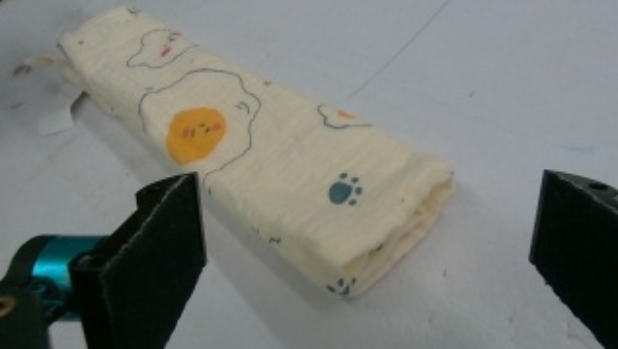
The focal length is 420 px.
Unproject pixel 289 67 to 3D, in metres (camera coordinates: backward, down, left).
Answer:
(-0.269, -0.068, 0.012)

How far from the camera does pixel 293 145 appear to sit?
0.190 metres

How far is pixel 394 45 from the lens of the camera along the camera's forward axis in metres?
0.255

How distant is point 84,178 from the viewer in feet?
0.856

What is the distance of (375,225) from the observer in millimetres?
151

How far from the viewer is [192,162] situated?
0.200 metres

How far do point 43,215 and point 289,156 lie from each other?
164 mm

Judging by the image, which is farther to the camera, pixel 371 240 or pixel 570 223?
pixel 371 240

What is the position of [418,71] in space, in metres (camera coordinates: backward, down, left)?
(-0.237, -0.058, -0.062)

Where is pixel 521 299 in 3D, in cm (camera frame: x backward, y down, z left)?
(-15.2, 4.6, -7.8)

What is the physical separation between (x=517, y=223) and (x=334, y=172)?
0.078m

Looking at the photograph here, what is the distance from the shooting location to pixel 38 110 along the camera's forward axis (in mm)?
325

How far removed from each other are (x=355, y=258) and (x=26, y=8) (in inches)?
19.36

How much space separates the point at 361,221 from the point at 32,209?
0.699 feet

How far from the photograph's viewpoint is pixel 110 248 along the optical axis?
0.231 feet

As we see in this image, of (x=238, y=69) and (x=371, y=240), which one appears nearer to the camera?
(x=371, y=240)

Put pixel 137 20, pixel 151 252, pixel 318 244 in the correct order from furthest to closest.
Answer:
pixel 137 20 > pixel 318 244 > pixel 151 252

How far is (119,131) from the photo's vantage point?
278 millimetres

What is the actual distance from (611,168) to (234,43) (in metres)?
0.236

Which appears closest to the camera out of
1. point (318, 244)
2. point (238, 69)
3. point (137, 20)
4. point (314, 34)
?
point (318, 244)

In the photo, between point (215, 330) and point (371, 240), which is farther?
point (215, 330)

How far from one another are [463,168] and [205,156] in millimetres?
118

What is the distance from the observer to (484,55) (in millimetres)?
231
